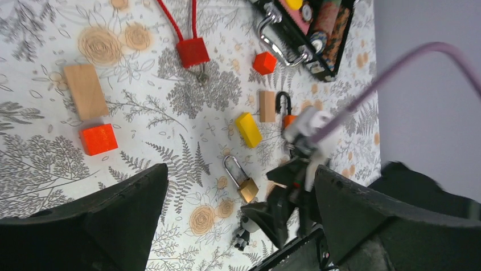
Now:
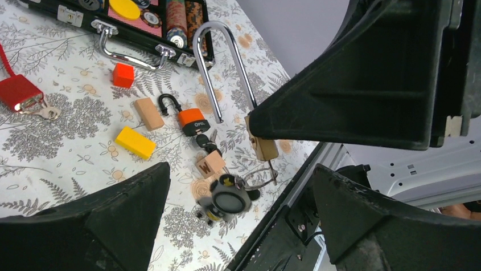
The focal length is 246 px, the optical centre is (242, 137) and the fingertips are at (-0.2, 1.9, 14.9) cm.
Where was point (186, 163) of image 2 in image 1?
[273, 162]
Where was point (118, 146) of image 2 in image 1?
[235, 127]
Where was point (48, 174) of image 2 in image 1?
[185, 132]
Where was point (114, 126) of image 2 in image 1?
[239, 107]
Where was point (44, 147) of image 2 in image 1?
[190, 107]
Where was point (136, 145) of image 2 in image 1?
[248, 131]
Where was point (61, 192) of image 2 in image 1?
[188, 151]
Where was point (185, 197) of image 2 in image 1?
[260, 191]
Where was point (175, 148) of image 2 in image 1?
[271, 145]
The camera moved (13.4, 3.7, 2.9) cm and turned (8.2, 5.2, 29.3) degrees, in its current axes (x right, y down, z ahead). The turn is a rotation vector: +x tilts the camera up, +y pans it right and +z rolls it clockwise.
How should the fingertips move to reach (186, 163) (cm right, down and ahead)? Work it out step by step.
In image 1: (273, 162)
Lens distortion: small
Without the rotation = (273, 162) rotated by (-8.2, -5.2, -29.3) degrees = (269, 183)
Shift in x = 269 − 186 = 83 px
Pixels from centre = 269 − 242 = 27 px
Depth = (focal length × move right − pixels from centre × move ahead) / shift = (246 × 13.4 − 27 × 2.9) / 83 = (3296.4 − 78.3) / 83 = 3218.1 / 83 = 38.8 cm
Right of the camera = (x − centre x) × depth / focal length = (186 − 242) × 38.8 / 246 = -8.8 cm
Down from the camera = (y − centre y) × depth / focal length = (163 − 137) × 38.8 / 246 = 4.1 cm
From the fingertips = (right, down, depth) − fingertips = (-8.8, 4.1, 38.8) − (-0.2, 1.9, 14.9) = (-8.6, 2.2, 23.9) cm
If I closed now, would that point be between the fingertips? no
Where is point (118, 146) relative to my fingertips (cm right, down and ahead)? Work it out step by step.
In image 1: (235, 127)
Lens distortion: small
Without the rotation = (235, 127) rotated by (-8.2, -5.2, -29.3) degrees = (218, 171)
Shift in x = 218 − 118 = 100 px
Pixels from centre = 218 − 242 = -24 px
Depth = (focal length × move right − pixels from centre × move ahead) / shift = (246 × 13.4 − (-24) × 2.9) / 100 = (3296.4 − (-69.6)) / 100 = 3366 / 100 = 33.7 cm
Right of the camera = (x − centre x) × depth / focal length = (118 − 242) × 33.7 / 246 = -17.0 cm
Down from the camera = (y − centre y) × depth / focal length = (146 − 137) × 33.7 / 246 = 1.2 cm
From the fingertips = (right, down, depth) − fingertips = (-17.0, 1.2, 33.7) − (-0.2, 1.9, 14.9) = (-16.8, -0.7, 18.8) cm
If I closed now, would that point be between the fingertips? no
